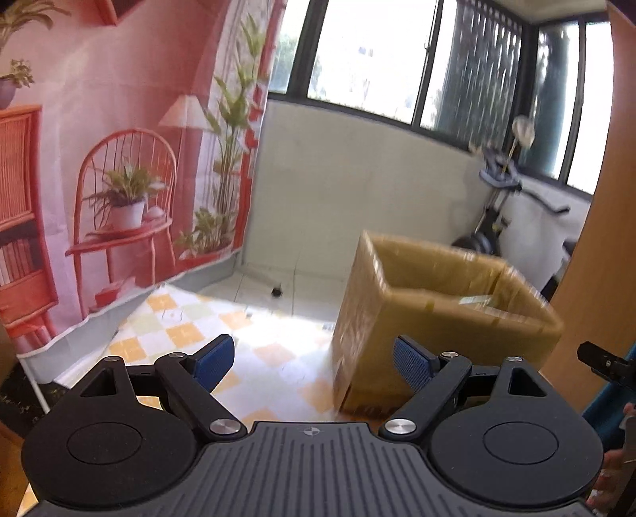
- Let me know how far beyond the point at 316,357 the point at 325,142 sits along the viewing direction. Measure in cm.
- roughly 101.5 cm
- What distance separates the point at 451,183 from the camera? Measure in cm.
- roughly 161.0 cm
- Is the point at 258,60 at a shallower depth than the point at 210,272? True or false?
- true
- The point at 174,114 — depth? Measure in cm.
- roughly 82.7 cm
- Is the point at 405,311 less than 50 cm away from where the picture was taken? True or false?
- true
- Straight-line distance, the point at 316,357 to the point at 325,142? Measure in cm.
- roughly 131.5 cm
